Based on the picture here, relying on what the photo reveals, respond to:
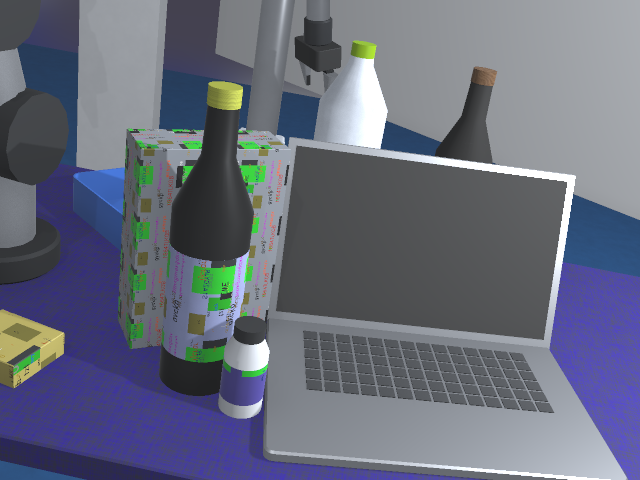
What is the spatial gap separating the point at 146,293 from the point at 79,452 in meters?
0.181

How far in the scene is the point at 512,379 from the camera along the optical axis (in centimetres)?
81.2

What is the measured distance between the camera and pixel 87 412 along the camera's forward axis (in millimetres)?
674

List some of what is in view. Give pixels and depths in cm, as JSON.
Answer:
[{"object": "laptop", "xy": [422, 320], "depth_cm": 87.2}]

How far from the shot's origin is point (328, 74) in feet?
4.712

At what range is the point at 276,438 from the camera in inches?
26.11

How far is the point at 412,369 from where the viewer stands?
31.47 inches

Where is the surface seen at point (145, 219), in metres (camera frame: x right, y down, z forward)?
(-0.171, -0.020, 0.716)

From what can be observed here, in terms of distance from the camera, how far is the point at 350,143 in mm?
909

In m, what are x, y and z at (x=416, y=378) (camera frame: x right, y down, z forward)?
(0.104, 0.149, 0.786)

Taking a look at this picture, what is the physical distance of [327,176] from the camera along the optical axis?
0.845m

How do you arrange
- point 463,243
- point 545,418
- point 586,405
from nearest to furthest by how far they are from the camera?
point 545,418, point 586,405, point 463,243

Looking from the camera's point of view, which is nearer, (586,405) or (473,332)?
(586,405)

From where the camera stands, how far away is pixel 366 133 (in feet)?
2.979

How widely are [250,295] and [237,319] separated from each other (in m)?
0.127

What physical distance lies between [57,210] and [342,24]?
4343 millimetres

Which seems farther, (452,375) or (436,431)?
(452,375)

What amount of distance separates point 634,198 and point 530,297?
3.333 metres
